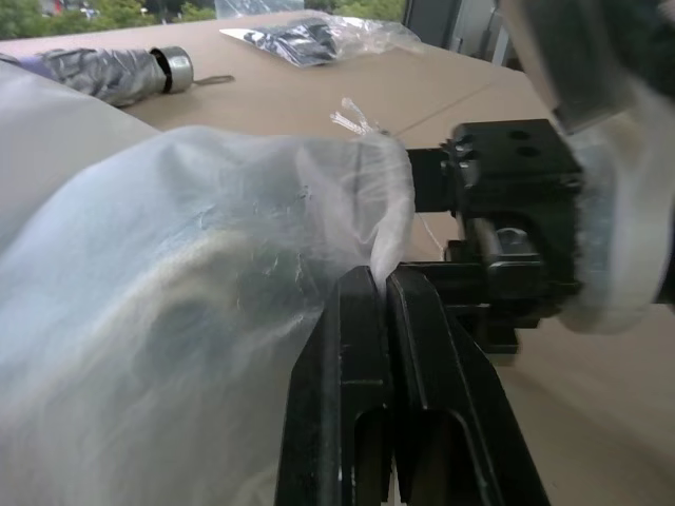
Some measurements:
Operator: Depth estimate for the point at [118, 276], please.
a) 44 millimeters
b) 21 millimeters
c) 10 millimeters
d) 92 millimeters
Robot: d
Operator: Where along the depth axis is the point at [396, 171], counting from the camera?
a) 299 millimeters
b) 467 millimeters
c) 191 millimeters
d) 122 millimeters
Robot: d
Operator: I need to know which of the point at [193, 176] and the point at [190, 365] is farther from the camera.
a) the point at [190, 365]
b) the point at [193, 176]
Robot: b
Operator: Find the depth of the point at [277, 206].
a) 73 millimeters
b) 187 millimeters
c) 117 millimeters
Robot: c
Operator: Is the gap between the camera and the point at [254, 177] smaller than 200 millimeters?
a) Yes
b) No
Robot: a
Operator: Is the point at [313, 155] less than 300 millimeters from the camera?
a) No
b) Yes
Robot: b
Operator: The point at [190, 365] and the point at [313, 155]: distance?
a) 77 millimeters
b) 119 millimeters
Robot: a
